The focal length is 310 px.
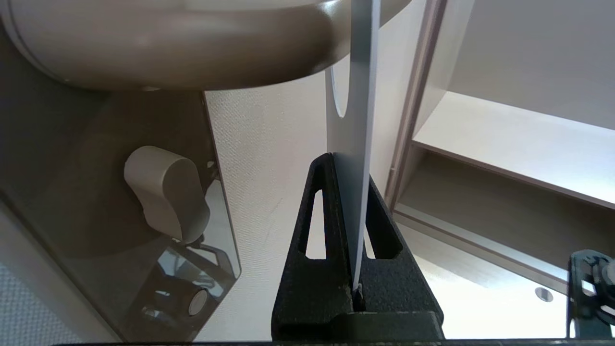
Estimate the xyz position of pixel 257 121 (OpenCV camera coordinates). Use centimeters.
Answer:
(-3.4, -3.7, 21.0)

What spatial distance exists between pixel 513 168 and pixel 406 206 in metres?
0.417

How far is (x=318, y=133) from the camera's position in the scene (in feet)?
1.040

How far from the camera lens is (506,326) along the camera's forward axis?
966 mm

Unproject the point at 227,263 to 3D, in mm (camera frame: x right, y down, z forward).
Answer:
(-63, 66, 242)

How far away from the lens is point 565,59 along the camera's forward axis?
3.452ft

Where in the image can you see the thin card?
[359, 144]

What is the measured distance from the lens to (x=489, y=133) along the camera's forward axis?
106.1 centimetres

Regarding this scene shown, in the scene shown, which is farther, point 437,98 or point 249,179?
point 437,98

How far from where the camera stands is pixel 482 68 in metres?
1.205

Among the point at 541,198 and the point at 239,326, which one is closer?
the point at 239,326

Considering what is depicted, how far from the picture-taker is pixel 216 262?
0.226 meters

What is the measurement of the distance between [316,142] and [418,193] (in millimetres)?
1091

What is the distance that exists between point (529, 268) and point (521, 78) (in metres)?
0.680

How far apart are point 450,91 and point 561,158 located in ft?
1.607

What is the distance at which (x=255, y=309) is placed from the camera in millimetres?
322

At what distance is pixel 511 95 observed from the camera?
3.927ft

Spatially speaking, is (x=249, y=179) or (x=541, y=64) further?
(x=541, y=64)
